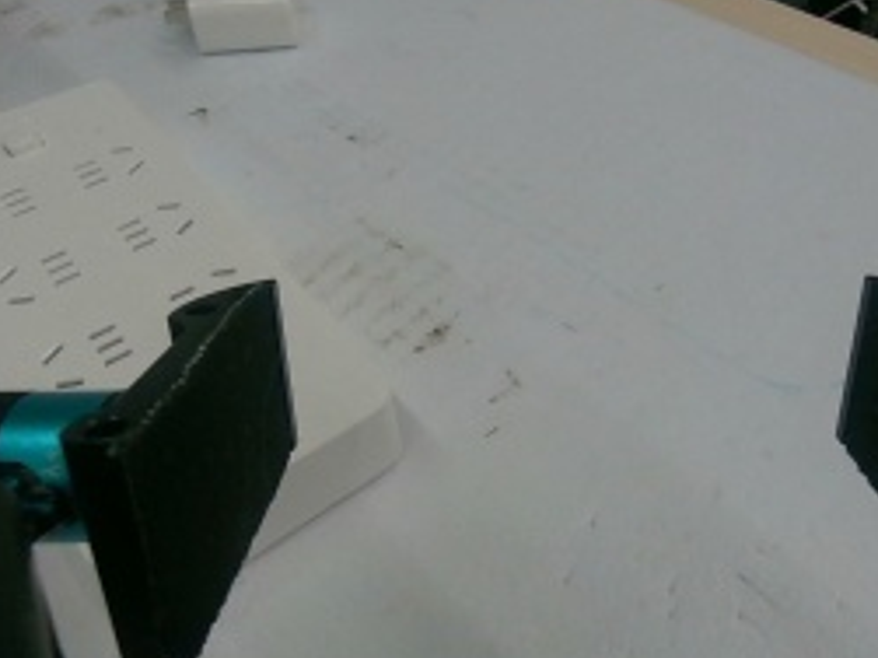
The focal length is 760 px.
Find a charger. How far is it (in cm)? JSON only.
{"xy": [243, 8], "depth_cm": 36.8}
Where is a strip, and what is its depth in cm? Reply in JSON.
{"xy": [96, 264], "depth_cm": 24.1}
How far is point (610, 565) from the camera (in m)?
0.210
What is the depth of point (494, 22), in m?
0.406
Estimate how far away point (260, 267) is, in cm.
24.1
